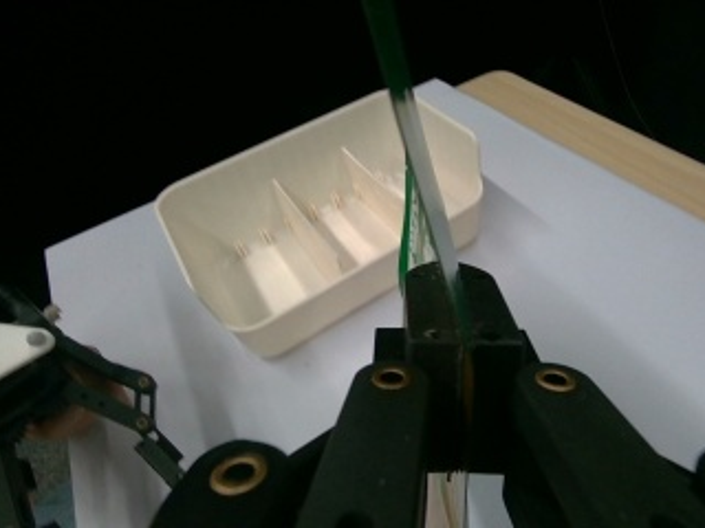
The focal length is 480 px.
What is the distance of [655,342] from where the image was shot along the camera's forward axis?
308 mm

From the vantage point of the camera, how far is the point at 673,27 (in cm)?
114.9

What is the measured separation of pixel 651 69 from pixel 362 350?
135.4 cm

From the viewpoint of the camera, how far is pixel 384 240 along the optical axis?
0.430 meters

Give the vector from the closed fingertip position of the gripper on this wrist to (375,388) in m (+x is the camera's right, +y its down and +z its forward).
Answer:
(-0.016, 0.009, -0.043)

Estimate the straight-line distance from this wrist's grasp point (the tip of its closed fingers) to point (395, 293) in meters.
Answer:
0.277

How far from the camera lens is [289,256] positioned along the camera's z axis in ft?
1.453

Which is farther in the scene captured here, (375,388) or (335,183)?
(335,183)

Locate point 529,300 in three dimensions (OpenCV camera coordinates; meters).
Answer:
(0.136, 0.028, 0.355)

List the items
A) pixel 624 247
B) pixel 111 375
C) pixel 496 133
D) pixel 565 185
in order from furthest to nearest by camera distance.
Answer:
1. pixel 496 133
2. pixel 565 185
3. pixel 624 247
4. pixel 111 375

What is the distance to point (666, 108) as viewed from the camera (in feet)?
4.180

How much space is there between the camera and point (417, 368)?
7.2cm

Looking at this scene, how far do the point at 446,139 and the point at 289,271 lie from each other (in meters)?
0.177

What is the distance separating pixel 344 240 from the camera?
44.3cm

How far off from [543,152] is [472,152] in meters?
0.151

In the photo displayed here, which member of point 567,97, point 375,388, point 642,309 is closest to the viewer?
point 375,388

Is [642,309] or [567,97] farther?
[567,97]

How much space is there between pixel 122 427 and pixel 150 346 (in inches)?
2.78

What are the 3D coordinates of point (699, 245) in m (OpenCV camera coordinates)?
(0.276, -0.015, 0.356)

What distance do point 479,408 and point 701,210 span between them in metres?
0.457

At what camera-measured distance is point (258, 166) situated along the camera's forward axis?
0.416 m

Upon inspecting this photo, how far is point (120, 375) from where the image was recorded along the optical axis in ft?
0.904

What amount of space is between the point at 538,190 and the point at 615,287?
0.425 ft

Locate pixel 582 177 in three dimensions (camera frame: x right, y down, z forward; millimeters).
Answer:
(220, -83, 438)

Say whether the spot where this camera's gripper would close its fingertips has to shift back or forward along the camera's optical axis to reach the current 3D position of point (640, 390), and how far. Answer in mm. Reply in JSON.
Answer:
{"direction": "forward", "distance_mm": 176}

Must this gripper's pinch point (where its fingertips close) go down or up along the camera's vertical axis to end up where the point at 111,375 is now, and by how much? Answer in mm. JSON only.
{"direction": "down", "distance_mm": 53}

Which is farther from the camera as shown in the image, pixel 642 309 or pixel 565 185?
pixel 565 185
